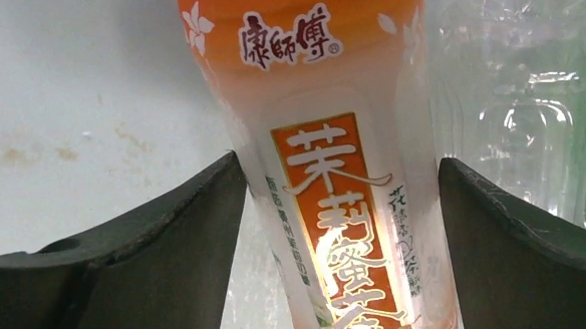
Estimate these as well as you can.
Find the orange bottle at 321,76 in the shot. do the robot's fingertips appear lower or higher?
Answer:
lower
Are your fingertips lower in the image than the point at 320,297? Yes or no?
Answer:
no
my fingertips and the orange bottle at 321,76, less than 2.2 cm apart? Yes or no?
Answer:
no
